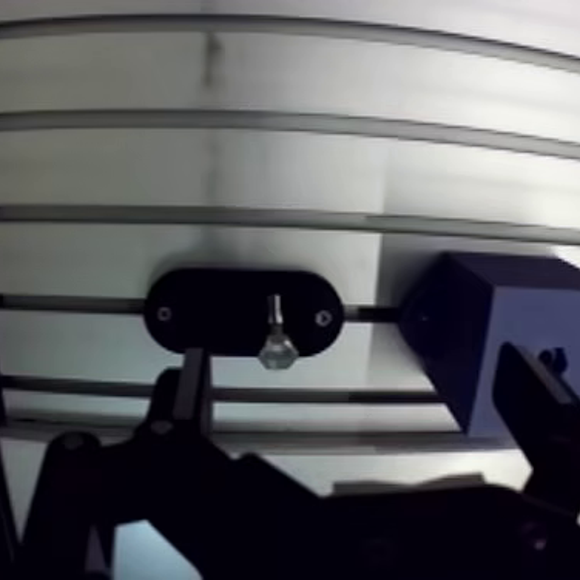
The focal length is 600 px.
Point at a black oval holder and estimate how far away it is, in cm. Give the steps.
Location: (204, 301)
Opposite edges: (145, 309), (343, 316)
Apparent span = sqrt((343 - 145)^2 + (316 - 309)^2) = 198 px
Actual span: about 10.2 cm
Depth = focal length * actual span / apparent span = 600 * 10.2 / 198 = 30.9 cm
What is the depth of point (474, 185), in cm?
29.8
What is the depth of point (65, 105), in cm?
28.2
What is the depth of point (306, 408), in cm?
33.3
